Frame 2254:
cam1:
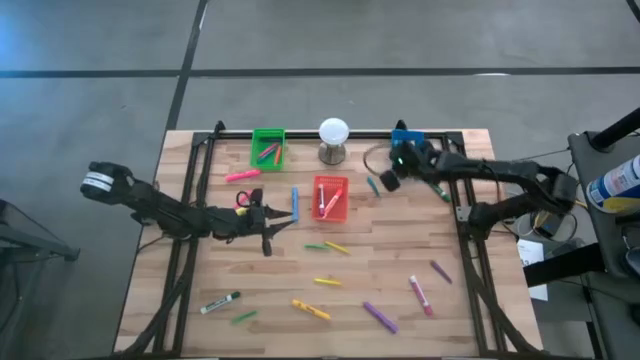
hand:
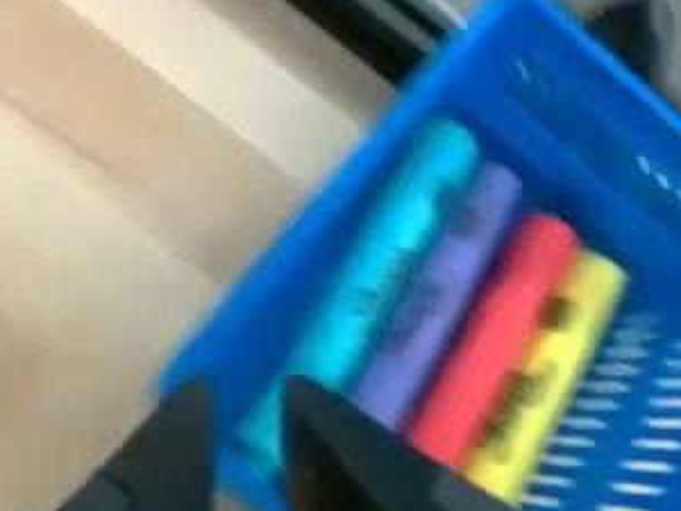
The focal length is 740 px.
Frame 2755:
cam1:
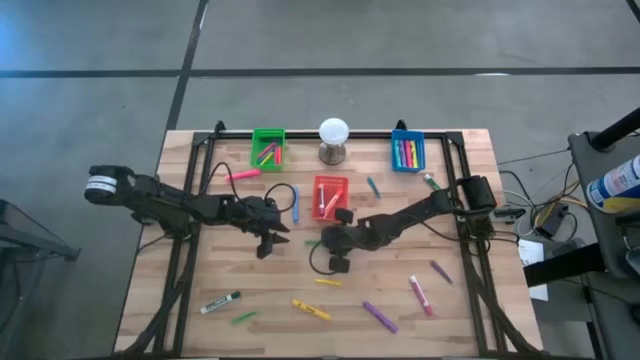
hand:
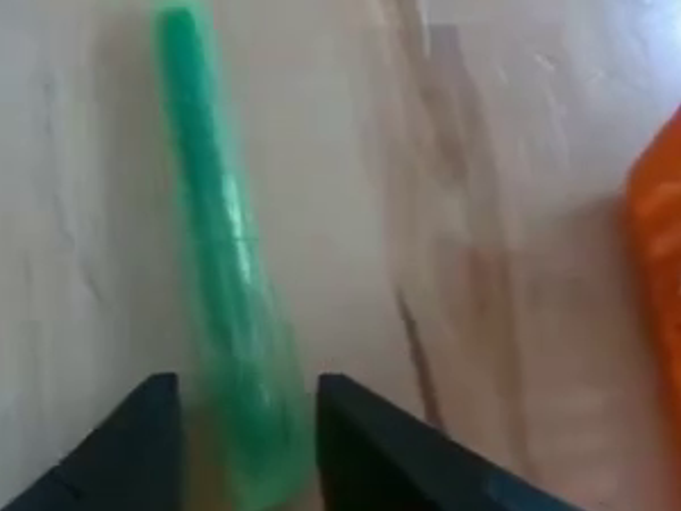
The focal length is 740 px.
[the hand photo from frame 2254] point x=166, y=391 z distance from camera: 14.8 cm.
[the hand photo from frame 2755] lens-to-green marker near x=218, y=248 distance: 11.6 cm.
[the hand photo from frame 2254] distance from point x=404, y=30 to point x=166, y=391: 15.8 cm.
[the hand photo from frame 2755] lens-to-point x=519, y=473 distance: 12.1 cm.
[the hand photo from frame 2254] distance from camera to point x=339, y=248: 21.6 cm.
